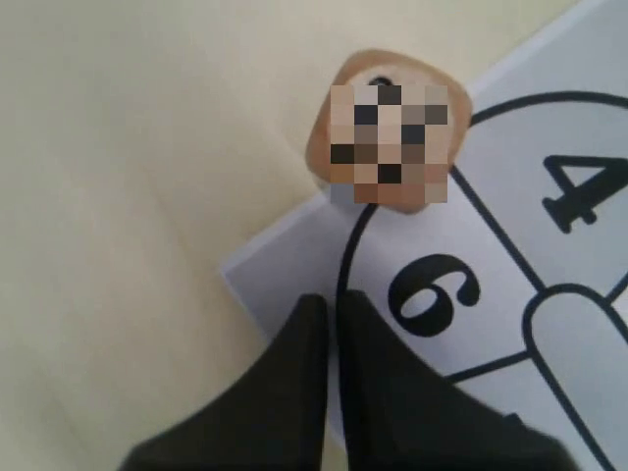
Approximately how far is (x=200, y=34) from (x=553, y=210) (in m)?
0.102

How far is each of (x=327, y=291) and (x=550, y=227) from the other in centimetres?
6.0

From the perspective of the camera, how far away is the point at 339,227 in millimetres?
129

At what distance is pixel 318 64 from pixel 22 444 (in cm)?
13.6

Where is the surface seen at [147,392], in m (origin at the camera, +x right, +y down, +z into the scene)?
(-0.046, 0.049, 0.136)

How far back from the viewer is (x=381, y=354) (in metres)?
0.085

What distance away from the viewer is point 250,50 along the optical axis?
0.127m

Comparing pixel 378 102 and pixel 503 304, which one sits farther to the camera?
pixel 503 304

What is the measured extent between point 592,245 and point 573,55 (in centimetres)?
4.8

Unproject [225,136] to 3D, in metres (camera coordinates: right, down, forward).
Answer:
(-0.024, -0.021, 0.129)

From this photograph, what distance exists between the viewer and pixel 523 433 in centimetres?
5.8

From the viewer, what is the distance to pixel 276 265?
0.429 ft

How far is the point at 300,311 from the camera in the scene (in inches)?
4.12

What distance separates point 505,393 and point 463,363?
13 millimetres

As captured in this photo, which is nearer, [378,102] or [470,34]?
[378,102]

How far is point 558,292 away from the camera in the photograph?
0.126 meters

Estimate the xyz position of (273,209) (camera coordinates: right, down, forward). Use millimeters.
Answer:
(-11, -2, 130)

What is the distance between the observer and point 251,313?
132 mm

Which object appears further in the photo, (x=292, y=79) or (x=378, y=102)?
(x=292, y=79)

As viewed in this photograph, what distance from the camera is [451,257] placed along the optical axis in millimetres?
127

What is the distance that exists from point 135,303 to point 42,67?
0.226ft
